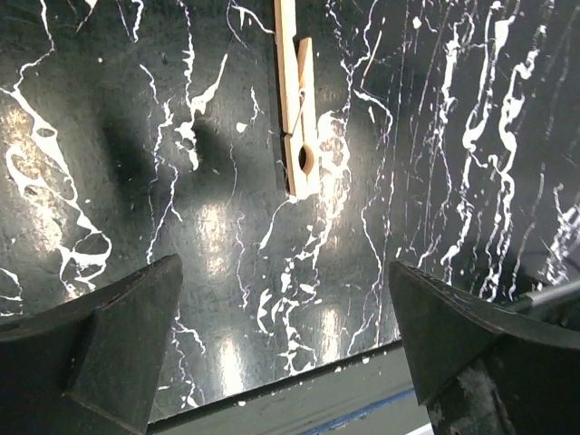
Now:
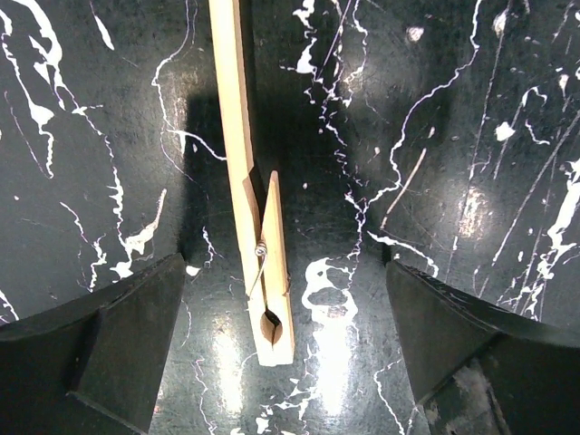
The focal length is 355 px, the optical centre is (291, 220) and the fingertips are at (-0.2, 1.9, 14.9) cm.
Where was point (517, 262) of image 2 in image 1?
[430, 111]
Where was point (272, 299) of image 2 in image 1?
[307, 134]
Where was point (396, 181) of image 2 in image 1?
[367, 53]
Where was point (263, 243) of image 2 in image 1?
[303, 87]
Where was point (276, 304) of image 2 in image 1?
[310, 138]
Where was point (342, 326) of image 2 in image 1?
[340, 170]
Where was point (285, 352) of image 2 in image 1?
[314, 183]
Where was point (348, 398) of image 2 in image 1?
[345, 238]
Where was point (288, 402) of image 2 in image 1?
[305, 252]
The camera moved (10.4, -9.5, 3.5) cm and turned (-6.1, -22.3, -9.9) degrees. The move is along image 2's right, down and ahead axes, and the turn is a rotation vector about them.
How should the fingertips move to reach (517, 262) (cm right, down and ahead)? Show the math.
Same point in image 1: (430, 111)
Lens distortion: small
Without the rotation = (430, 111) rotated by (6.1, 22.3, 9.9) degrees = (672, 76)
Parallax in y = 76 − 262 = -186 px
Pixels from centre = 76 − 220 = -144 px
Depth = (focal length × move down − pixels from centre × move ahead) ÷ parallax = (355 × (-9.5) − (-144) × 3.5) ÷ (-186) = (-3372.5 − (-504)) ÷ (-186) = -2868.5 ÷ (-186) = 15.4 cm
Right of the camera = (x − centre x) × depth ÷ focal length = (517 − 291) × 15.4 ÷ 355 = 9.8 cm
Down from the camera = (y − centre y) × depth ÷ focal length = (262 − 220) × 15.4 ÷ 355 = 1.8 cm
From the fingertips = (right, down, depth) − fingertips = (9.8, 1.8, 15.4) − (-0.2, 1.9, 14.9) = (10.0, -0.1, 0.5) cm
Between the fingers? no
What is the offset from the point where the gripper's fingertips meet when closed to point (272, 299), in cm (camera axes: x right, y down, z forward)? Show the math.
Same point in image 1: (307, 134)
Lens distortion: small
Without the rotation = (307, 134) rotated by (6.1, 22.3, 9.9) degrees = (480, 98)
Parallax in x = 480 − 272 = 208 px
Pixels from centre = 480 − 291 = 189 px
Depth = (focal length × move right − pixels from centre × move ahead) ÷ parallax = (355 × 10.4 − 189 × 3.5) ÷ 208 = (3692 − 661.5) ÷ 208 = 3030.5 ÷ 208 = 14.6 cm
Right of the camera = (x − centre x) × depth ÷ focal length = (272 − 291) × 14.6 ÷ 355 = -0.8 cm
Down from the camera = (y − centre y) × depth ÷ focal length = (299 − 220) × 14.6 ÷ 355 = 3.2 cm
From the fingertips = (right, down, depth) − fingertips = (-0.8, 3.2, 14.6) − (-0.2, 1.9, 14.9) = (-0.6, 1.3, -0.3) cm
Between the fingers? yes
